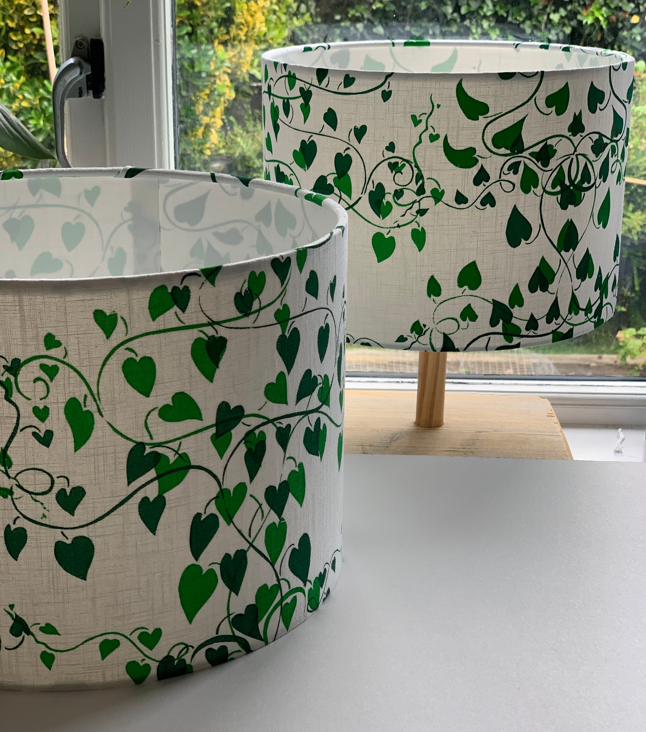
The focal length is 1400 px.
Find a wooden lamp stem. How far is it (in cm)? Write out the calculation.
Position in the image: (431, 389)
Edges: (429, 426), (432, 352)
Size in pixels = sqrt((432 - 429)^2 + (426 - 352)^2) = 74 px
Real size: about 6.5 cm
Distance = focal length * real size / size in pixels = 1400 * 6.5 / 74 = 123.0 cm
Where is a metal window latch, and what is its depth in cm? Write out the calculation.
Position in the image: (77, 85)
Edges: (59, 165), (93, 39)
Size in pixels = sqrt((93 - 59)^2 + (165 - 39)^2) = 131 px
Real size: about 11.9 cm
Distance = focal length * real size / size in pixels = 1400 * 11.9 / 131 = 127.2 cm
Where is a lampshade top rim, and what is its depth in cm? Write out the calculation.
Position in the image: (432, 42)
Edges: (262, 56), (634, 59)
Size in pixels = sqrt((634 - 262)^2 + (59 - 56)^2) = 372 px
Real size: about 30.8 cm
Distance = focal length * real size / size in pixels = 1400 * 30.8 / 372 = 115.9 cm
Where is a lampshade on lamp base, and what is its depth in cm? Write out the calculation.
Position in the image: (459, 186)
Edges: (269, 52), (614, 292)
Size in pixels = sqrt((614 - 269)^2 + (292 - 52)^2) = 420 px
Real size: about 30.0 cm
Distance = focal length * real size / size in pixels = 1400 * 30.0 / 420 = 100.0 cm
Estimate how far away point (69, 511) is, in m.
0.68
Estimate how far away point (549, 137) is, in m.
0.98
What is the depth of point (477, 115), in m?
0.97
